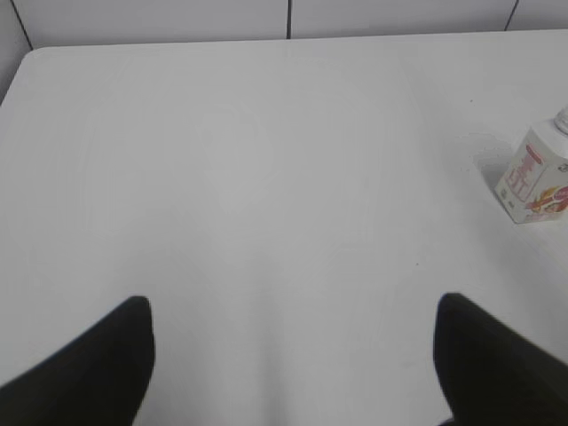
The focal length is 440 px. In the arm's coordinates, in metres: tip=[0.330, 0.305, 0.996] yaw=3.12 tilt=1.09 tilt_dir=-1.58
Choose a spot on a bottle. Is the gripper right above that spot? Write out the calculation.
Bottle: pixel (538, 172)
Spot straight below the gripper: below the picture
Gap right in the picture ≈ 0.234 m
Gap up in the picture ≈ 0.246 m
Picture right, in the arm's axes = (cos(yaw), sin(yaw)) = (cos(3.12), sin(3.12)) = (-1.000, 0.022)
Picture up, in the arm's axes = (-sin(yaw), cos(yaw)) = (-0.022, -1.000)
Move = gap right × picture right + gap up × picture up = 0.234 × (-1.000, 0.022) + 0.246 × (-0.022, -1.000) = (-0.239, -0.241) m
Goal = tip + move = (0.330, 0.305) + (-0.239, -0.241) = (0.091, 0.064) m
Length of the move = √((-0.239)² + (-0.241)²) = 0.339 m
Lined up (within 0.02 m)? 0.339 ≥ 0.02, so no
